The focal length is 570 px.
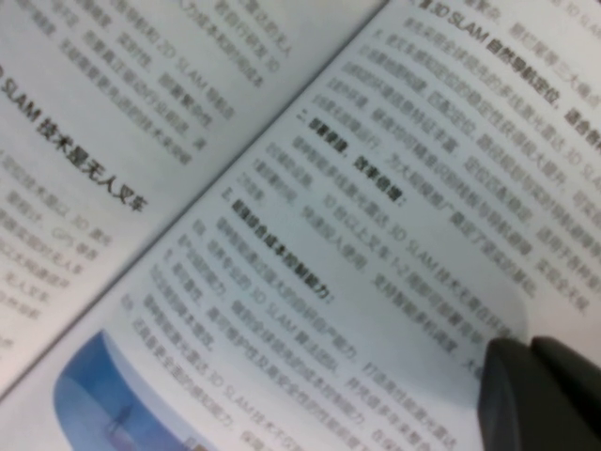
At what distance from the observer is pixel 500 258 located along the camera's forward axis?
0.385 ft

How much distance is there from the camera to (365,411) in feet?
0.393

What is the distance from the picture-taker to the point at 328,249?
0.395 ft

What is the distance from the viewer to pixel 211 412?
4.90 inches

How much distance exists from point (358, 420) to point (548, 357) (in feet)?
0.131

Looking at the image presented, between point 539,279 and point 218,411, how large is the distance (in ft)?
0.240

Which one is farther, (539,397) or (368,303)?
(368,303)

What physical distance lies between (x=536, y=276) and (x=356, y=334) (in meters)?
0.039

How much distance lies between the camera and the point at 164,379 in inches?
5.01

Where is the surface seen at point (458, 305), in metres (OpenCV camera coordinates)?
(0.033, 0.014, 0.117)

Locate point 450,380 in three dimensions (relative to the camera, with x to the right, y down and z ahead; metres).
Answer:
(0.031, 0.029, 0.118)

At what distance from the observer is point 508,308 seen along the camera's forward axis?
0.386 feet

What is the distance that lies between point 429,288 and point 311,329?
1.02 inches

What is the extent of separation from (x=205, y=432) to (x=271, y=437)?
0.049ft

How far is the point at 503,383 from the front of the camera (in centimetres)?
10.2

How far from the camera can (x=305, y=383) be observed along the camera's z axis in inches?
4.76

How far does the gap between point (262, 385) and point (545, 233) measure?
2.63 inches

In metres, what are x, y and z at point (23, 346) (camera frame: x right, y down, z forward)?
(-0.067, 0.026, 0.140)

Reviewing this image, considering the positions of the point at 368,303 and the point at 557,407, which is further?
the point at 368,303

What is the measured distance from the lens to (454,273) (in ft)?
0.385
